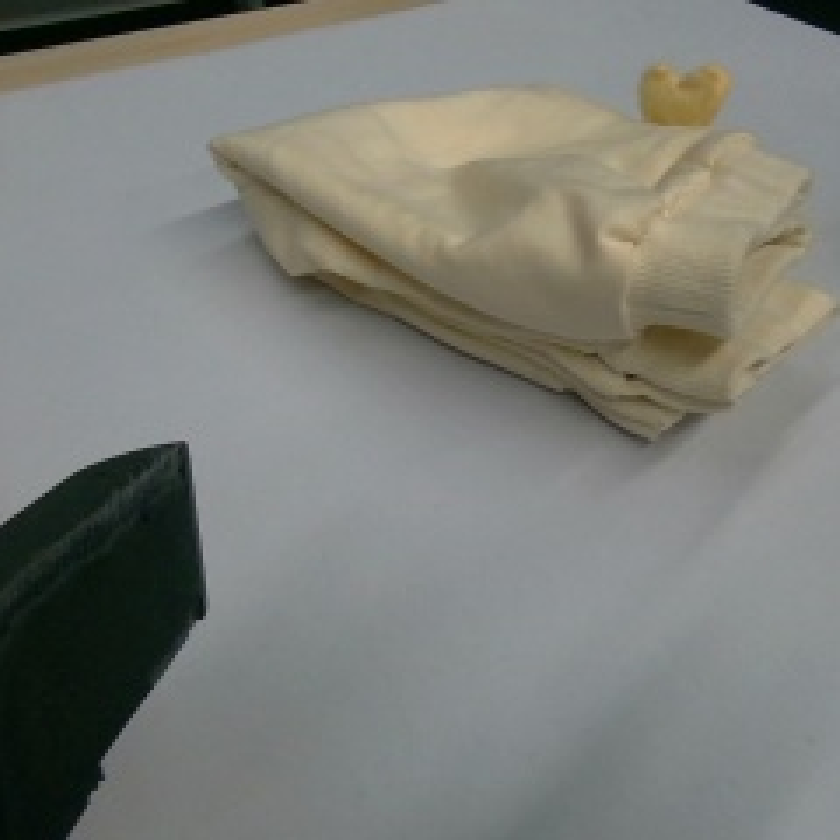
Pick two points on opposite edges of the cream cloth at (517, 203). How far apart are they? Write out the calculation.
True span ~ 19.4 cm
Opposite edges: (327, 115), (803, 336)
Apparent span = sqrt((803 - 327)**2 + (336 - 115)**2) = 525 px
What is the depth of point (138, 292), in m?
0.28
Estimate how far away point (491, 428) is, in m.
0.24
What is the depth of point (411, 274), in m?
0.23
